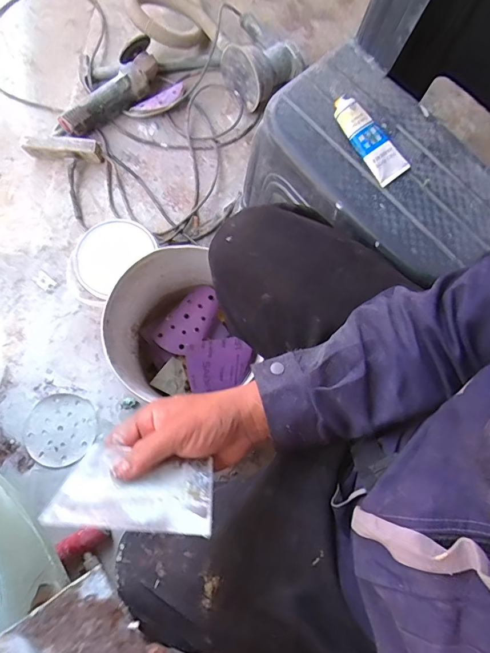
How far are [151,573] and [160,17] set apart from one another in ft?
4.052

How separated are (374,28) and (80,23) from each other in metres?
0.819

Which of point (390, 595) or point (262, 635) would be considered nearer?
point (390, 595)

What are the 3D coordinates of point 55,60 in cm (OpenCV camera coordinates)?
(-48.0, -67.4, 102.4)

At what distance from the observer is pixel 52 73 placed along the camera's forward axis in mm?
1021

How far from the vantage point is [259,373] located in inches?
15.76

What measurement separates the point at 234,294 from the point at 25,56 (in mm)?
1012

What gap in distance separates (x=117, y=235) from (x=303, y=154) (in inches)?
14.22

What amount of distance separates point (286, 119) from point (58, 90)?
0.715 metres

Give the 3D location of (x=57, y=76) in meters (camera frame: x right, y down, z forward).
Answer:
(-0.473, -0.629, 1.018)

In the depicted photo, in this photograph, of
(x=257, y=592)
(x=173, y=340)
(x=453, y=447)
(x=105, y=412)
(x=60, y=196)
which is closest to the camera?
(x=453, y=447)

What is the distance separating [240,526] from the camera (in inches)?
18.54

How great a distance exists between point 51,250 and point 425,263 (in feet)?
2.522

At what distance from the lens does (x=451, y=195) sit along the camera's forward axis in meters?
0.586

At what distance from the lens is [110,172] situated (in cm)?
94.5

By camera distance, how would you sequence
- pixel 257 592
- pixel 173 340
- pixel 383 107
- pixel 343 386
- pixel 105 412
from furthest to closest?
pixel 105 412, pixel 173 340, pixel 383 107, pixel 257 592, pixel 343 386

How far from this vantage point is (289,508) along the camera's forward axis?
1.509 feet

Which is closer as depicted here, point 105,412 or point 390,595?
point 390,595

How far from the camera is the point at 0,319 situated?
87.0cm

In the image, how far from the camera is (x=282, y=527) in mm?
460

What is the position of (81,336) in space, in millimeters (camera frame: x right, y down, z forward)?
(-348, 21, 859)

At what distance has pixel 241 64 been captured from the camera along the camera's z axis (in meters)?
0.904

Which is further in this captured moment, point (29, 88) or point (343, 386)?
point (29, 88)
